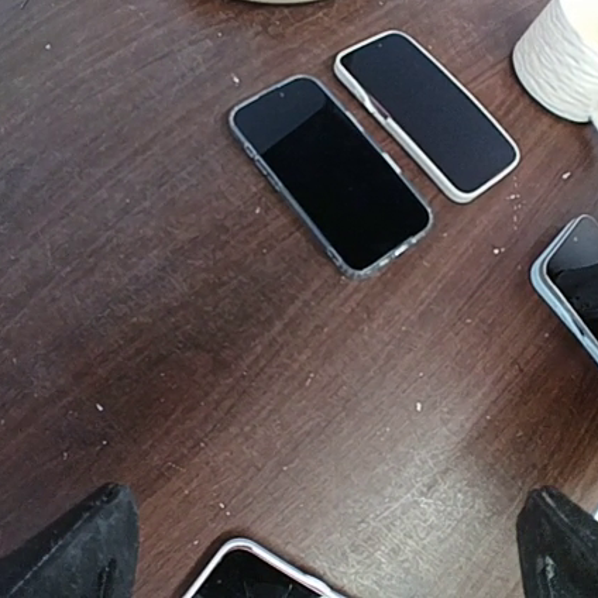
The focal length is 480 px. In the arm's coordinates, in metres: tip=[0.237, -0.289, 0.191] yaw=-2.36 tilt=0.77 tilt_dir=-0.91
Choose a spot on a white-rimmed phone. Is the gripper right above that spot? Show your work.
White-rimmed phone: pixel (244, 569)
Spot straight below the gripper: (291, 467)
Offset right in the image ≈ -0.027 m
Offset up in the image ≈ -0.061 m
Image right, in the arm's axes = (cos(yaw), sin(yaw)) = (cos(-2.36), sin(-2.36)) = (-0.710, -0.704)
Image up, in the arm's axes = (-sin(yaw), cos(yaw)) = (0.704, -0.710)
Move = offset right × image right + offset up × image up = -0.027 × (-0.710, -0.704) + (-0.061) × (0.704, -0.710) = (-0.024, 0.062) m
Target = tip + move = (0.237, -0.289) + (-0.024, 0.062) = (0.213, -0.227) m
Distance to move = √((-0.024)² + 0.062²) = 0.066 m
Lined up (within 0.02 m)? 0.066 ≥ 0.02, so no
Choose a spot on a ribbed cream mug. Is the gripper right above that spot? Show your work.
Ribbed cream mug: pixel (580, 54)
Spot straight below the gripper: (291, 467)
Offset right in the image ≈ 0.208 m
Offset up in the image ≈ 0.280 m
Image right, in the arm's axes = (cos(yaw), sin(yaw)) = (cos(-2.36), sin(-2.36)) = (-0.710, -0.704)
Image up, in the arm's axes = (-sin(yaw), cos(yaw)) = (0.704, -0.710)
Move = offset right × image right + offset up × image up = 0.208 × (-0.710, -0.704) + 0.280 × (0.704, -0.710) = (0.049, -0.345) m
Target = tip + move = (0.237, -0.289) + (0.049, -0.345) = (0.286, -0.634) m
Distance to move = √(0.049² + (-0.345)²) = 0.348 m
Lined up (within 0.02 m)? 0.348 ≥ 0.02, so no
